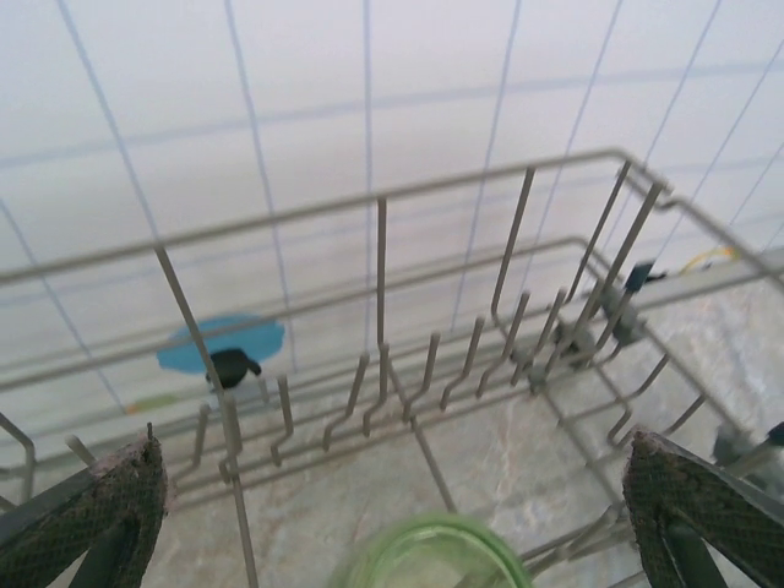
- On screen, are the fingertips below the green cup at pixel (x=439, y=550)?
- no
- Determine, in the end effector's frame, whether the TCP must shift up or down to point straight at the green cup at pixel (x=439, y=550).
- down
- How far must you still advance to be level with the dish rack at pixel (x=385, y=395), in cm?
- approximately 20.9 centimetres
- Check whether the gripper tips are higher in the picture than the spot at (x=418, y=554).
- yes
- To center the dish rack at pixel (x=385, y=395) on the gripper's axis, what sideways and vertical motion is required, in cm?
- 0.6 centimetres to the left / 15.3 centimetres down
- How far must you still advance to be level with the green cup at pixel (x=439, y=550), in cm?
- approximately 3.4 centimetres
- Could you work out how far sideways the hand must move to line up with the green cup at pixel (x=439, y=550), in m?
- 0.015 metres to the right
